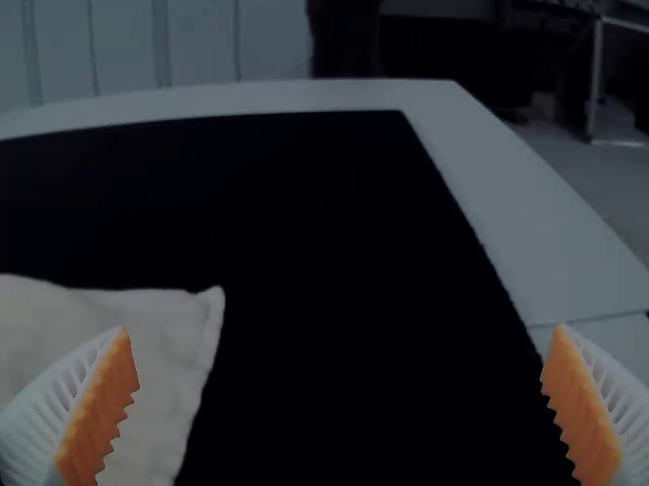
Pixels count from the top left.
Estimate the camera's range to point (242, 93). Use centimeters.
about 99.4 cm
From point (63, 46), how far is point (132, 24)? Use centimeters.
about 53.8 cm
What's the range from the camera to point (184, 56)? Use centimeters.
about 332.4 cm
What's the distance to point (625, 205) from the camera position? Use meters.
about 2.410 m
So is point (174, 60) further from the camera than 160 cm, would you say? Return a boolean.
true
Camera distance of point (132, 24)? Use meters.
about 3.150 m
